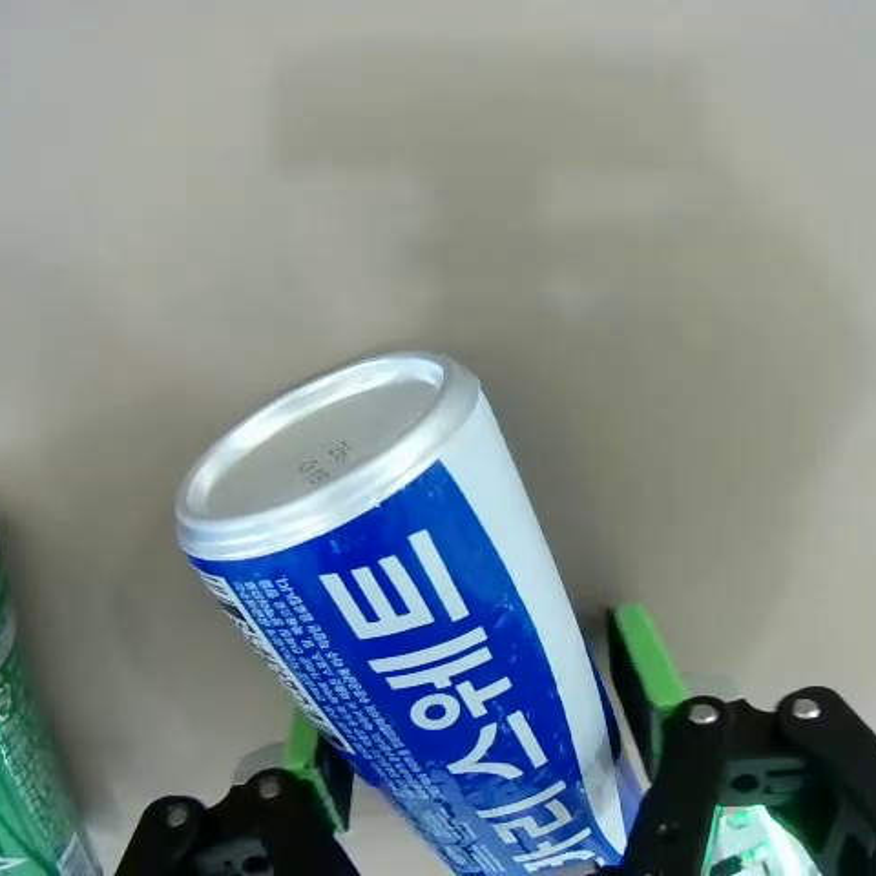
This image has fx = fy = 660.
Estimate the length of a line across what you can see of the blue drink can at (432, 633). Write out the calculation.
True span: about 4.5 cm
Endpoints: (291, 691), (562, 581)
Apparent span = sqrt((562 - 291)^2 + (691 - 581)^2) = 292 px
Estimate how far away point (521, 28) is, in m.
0.10
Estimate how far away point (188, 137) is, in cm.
10.0
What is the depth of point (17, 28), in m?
0.09
